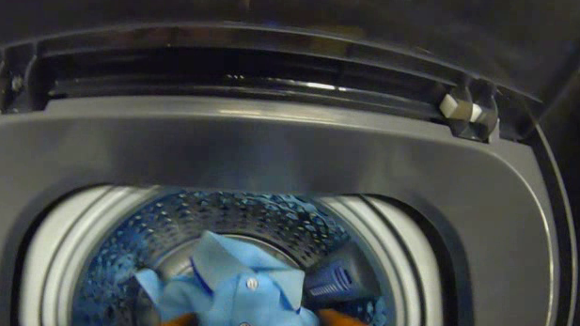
Q1. Depth-wise, the surface at (41, 212) or the surface at (453, 40): which comes first?
A1. the surface at (453, 40)

Q2. i need the depth for the surface at (267, 116)
A2. 12 cm

Q3. Measure how far the surface at (41, 212) and the washing machine at pixel (235, 146) are from each other.
A3. 14 cm

Q4. Given the surface at (134, 119) and the washing machine at pixel (235, 146), return the one farther from the camera.
A4. the washing machine at pixel (235, 146)

Q5. Tell me which of the surface at (511, 296) and the surface at (20, 67) sits nearer to the lens.
A5. the surface at (20, 67)

